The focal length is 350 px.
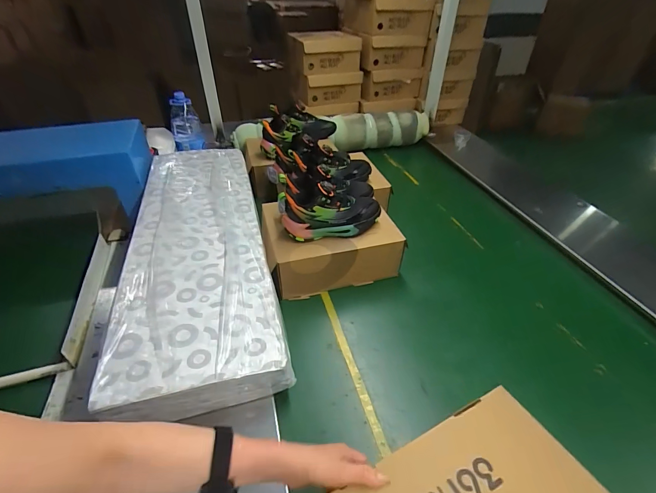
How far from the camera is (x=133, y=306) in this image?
0.63m

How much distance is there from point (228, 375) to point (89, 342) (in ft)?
1.44

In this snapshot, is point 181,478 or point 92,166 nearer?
point 181,478

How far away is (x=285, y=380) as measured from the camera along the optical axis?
0.57m

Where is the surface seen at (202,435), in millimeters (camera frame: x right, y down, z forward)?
(-138, 208, 378)

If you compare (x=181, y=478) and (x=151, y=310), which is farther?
(x=151, y=310)

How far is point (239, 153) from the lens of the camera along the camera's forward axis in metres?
1.15

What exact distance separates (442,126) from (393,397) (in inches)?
50.98

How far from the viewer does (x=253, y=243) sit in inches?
30.66

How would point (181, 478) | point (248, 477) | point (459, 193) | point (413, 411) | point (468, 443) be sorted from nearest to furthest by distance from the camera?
point (181, 478) < point (248, 477) < point (468, 443) < point (413, 411) < point (459, 193)

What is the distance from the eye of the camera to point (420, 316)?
753 mm

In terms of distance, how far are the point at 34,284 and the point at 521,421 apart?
1.15m

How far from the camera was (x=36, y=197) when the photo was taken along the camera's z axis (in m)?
1.01

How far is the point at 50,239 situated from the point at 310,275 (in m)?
0.81

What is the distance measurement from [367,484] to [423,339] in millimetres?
350

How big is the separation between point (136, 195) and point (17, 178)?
376mm

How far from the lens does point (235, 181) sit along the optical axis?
1.01 m

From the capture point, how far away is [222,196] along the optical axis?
0.94 m

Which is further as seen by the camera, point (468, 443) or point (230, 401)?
point (230, 401)

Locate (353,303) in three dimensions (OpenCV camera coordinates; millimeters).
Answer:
(59, 131, 797)

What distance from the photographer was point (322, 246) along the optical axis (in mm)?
775

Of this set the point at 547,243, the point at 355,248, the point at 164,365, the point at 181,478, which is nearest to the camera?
the point at 181,478

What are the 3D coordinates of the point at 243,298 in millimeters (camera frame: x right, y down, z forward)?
(-159, 98, 650)
